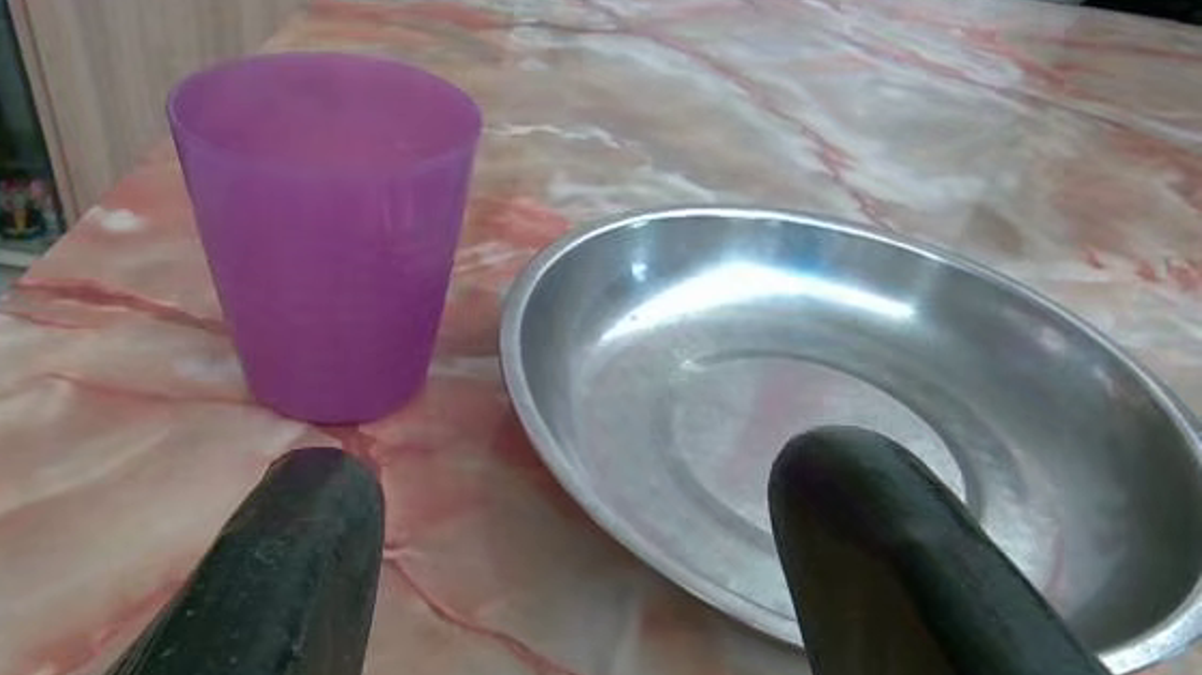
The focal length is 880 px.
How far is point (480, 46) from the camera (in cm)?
51.7
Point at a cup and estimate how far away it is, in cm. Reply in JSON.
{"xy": [325, 228], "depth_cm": 19.7}
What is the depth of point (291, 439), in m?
0.24
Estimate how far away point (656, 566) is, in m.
0.18
